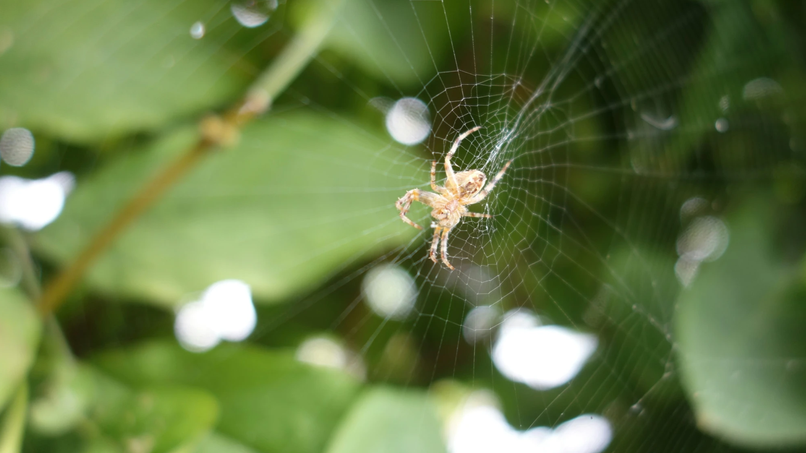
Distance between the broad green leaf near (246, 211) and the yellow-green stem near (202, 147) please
1.7 cm.
